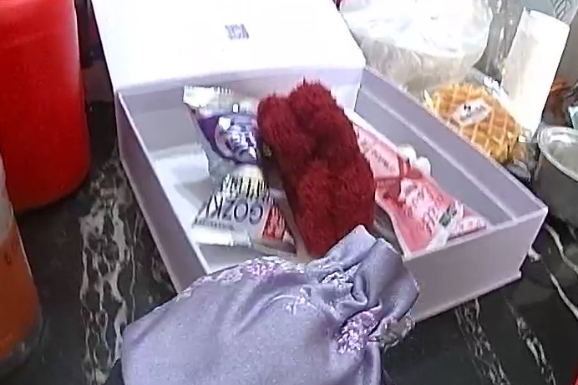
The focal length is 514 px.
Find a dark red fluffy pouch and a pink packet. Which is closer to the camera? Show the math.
Dark red fluffy pouch: at (315, 168), depth ≈ 29.2 cm
Pink packet: at (414, 194), depth ≈ 32.3 cm
Comparison: 29.2 < 32.3
Answer: dark red fluffy pouch
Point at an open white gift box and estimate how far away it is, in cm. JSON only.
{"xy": [475, 268], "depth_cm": 28.0}
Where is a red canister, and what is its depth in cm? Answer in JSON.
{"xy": [28, 86], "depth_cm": 28.7}
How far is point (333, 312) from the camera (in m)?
0.10
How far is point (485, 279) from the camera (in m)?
0.30
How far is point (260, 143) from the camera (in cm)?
31.1
